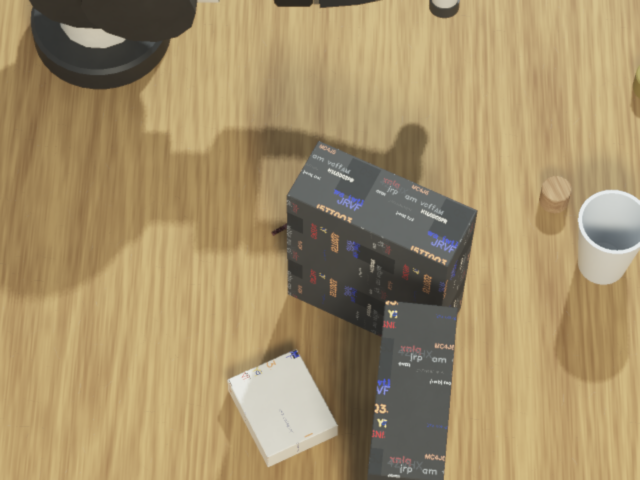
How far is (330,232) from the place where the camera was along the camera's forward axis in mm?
1676

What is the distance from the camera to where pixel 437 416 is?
1550mm

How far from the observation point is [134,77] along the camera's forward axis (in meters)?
1.93

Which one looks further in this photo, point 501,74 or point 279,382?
point 501,74

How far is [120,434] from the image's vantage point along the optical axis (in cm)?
176.1

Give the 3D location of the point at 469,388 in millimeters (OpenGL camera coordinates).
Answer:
(140, -139, -1786)

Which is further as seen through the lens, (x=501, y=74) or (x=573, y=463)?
(x=501, y=74)

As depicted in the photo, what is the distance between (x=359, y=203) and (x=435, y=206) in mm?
66

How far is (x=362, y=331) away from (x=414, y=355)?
241 mm

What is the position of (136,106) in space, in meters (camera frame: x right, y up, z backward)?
(-0.186, 0.135, -1.927)

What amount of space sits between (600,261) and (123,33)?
0.50 metres

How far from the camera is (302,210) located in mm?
1666

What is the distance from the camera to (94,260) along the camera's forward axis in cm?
184.5

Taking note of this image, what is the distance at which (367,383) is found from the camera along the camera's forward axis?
5.864ft

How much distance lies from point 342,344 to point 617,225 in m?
0.29

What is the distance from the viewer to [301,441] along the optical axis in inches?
68.20
